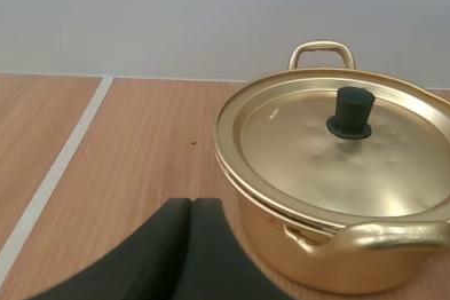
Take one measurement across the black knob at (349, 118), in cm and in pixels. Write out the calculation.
Physical span ≈ 3.1 cm
Edges: (348, 139), (353, 88)
Span in the image = √((353 - 348)² + (139 - 88)²) = 51 px
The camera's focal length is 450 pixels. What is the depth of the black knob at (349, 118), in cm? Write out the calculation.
Distance from the camera = focal length × physical span / span in the image = 450 × 3.1 / 51 = 27.4 cm
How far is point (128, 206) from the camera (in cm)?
31.8
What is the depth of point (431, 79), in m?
0.482
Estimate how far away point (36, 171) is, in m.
0.349
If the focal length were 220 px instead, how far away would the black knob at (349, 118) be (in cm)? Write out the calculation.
Distance from the camera = focal length × physical span / span in the image = 220 × 3.1 / 51 = 13.4 cm
